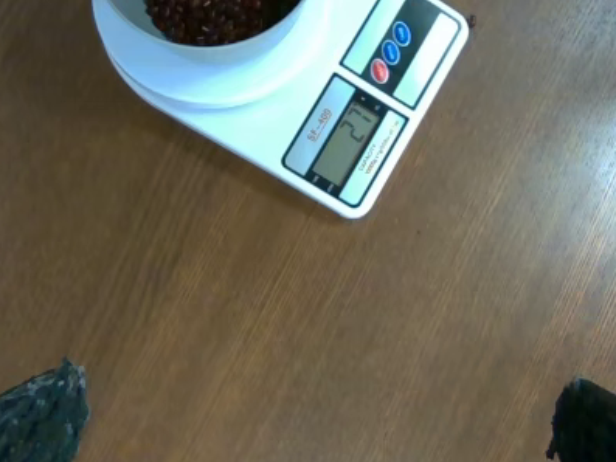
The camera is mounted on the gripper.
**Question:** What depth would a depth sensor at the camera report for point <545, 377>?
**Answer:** 0.315 meters.

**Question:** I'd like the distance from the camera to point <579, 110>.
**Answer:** 0.331 meters.

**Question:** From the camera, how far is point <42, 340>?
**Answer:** 0.323 meters.

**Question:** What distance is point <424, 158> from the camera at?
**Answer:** 0.330 meters.

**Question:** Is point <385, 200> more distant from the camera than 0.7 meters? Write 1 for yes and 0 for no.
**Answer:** 0

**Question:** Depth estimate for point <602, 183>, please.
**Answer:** 0.326 meters.

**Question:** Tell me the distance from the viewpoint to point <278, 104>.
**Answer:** 0.310 meters.

